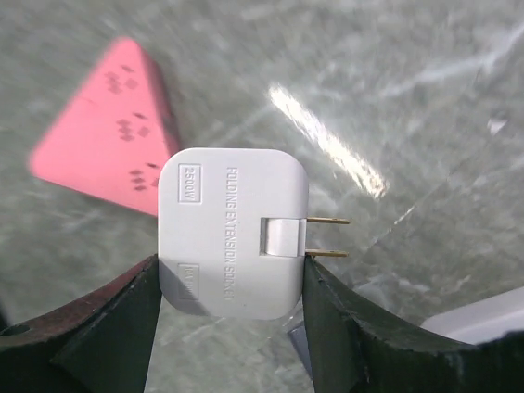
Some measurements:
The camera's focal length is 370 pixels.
<question>How wide is the pink socket block from the gripper's point of view? No need to be exact.</question>
<answer>4 inches</answer>
<question>Which has the larger distance to the camera, the pink socket block or the white plug?</question>
<answer>the pink socket block</answer>
<question>Taking depth into account, what's the distance between the white plug seen at (234, 220) and the pink socket block seen at (106, 148)? No need to be exact.</question>
<answer>7 inches</answer>
